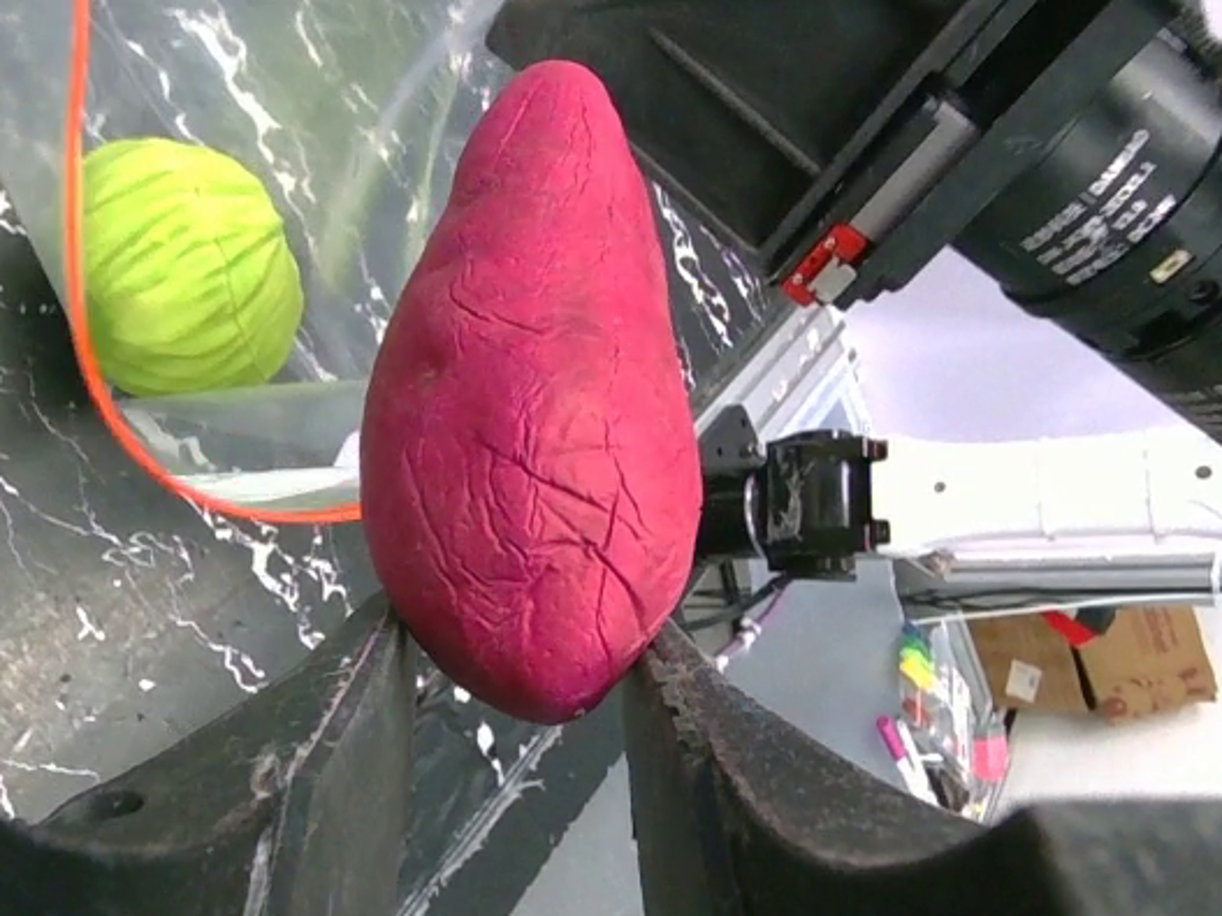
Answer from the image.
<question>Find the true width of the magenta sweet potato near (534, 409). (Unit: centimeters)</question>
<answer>4.2 cm</answer>
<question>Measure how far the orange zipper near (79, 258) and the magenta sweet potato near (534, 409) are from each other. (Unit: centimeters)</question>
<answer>27.1 cm</answer>
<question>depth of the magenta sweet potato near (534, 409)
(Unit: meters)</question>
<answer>0.117 m</answer>
